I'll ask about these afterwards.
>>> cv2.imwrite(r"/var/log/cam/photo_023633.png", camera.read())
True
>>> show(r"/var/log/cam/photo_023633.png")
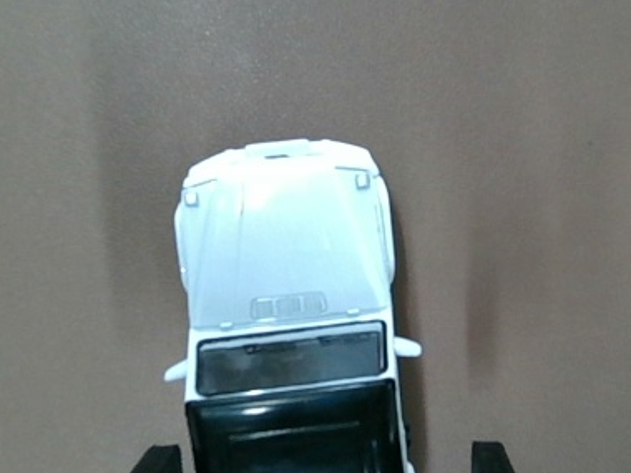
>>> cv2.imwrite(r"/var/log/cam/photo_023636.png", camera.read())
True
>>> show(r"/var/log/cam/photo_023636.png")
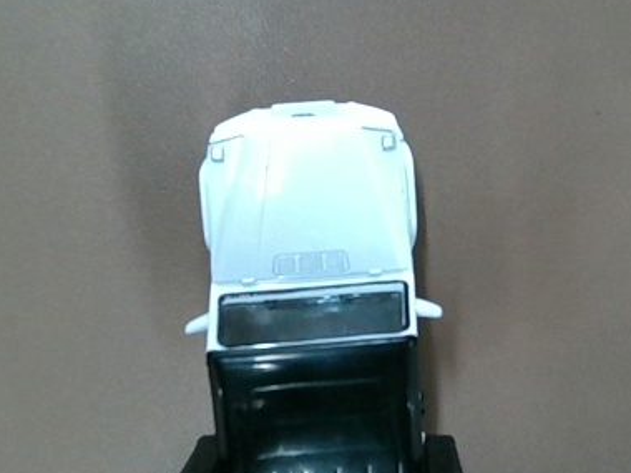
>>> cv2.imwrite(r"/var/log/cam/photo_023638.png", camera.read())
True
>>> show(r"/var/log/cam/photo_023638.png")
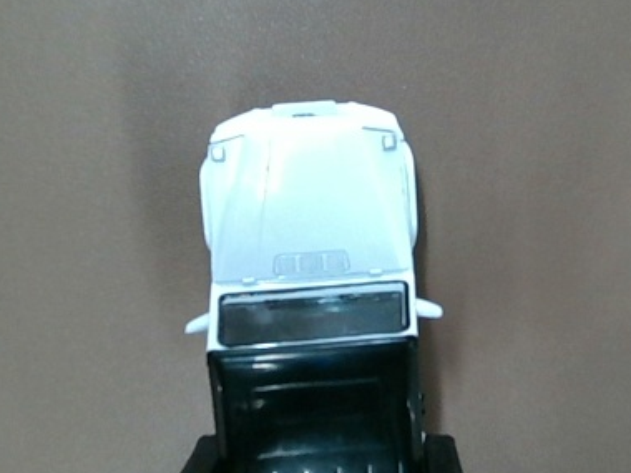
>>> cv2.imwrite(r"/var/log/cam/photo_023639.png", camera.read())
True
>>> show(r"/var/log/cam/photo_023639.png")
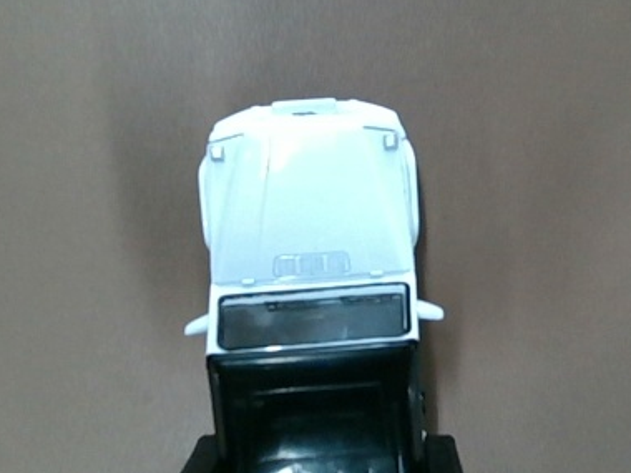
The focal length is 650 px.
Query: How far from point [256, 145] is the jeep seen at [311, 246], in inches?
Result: 1.0
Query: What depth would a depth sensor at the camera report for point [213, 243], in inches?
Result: 5.5
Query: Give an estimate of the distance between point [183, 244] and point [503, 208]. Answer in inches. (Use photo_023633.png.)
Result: 3.4
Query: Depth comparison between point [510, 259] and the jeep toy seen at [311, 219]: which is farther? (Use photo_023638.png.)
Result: point [510, 259]
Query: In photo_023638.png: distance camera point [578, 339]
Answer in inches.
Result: 6.9
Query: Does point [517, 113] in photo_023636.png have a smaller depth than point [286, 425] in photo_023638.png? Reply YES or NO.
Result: NO
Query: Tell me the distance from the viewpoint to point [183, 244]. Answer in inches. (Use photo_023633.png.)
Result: 5.6
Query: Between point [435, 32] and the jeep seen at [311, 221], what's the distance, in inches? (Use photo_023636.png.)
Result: 2.6
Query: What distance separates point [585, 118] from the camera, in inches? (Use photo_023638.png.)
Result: 6.6
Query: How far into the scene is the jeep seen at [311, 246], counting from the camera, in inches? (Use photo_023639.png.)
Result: 5.4
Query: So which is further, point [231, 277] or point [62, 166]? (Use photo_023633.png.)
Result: point [62, 166]
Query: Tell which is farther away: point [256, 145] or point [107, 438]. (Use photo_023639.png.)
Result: point [107, 438]
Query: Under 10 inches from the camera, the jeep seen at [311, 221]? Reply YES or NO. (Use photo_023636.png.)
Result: YES
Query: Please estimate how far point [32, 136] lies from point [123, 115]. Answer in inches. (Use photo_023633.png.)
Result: 1.0
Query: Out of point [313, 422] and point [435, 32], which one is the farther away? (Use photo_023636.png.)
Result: point [435, 32]
